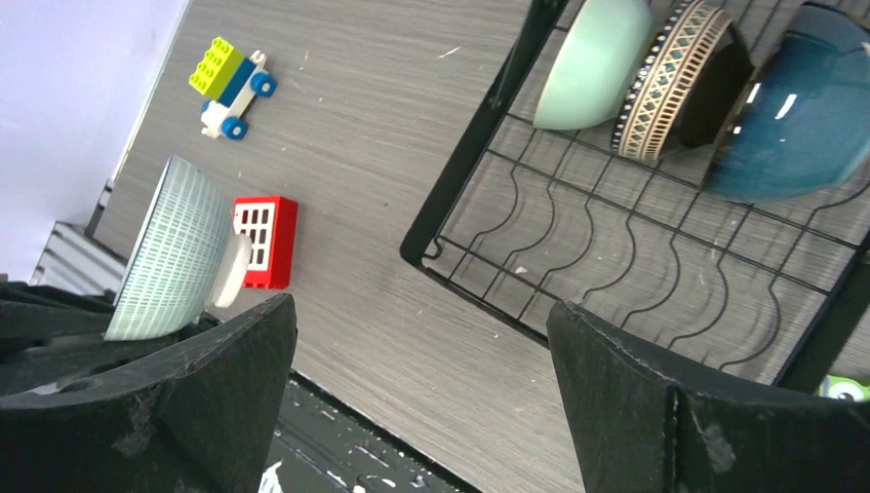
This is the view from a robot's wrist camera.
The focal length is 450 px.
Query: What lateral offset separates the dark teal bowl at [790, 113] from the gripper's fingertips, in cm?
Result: About 20.0 centimeters right.
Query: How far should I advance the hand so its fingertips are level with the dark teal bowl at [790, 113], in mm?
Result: Something like 128 millimeters.
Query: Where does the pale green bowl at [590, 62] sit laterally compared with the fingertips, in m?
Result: It's 0.109 meters right.
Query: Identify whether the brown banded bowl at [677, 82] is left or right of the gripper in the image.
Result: My answer: right.
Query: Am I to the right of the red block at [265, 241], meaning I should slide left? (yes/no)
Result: yes
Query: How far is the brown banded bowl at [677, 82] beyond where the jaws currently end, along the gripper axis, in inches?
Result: 6.7 inches or so.
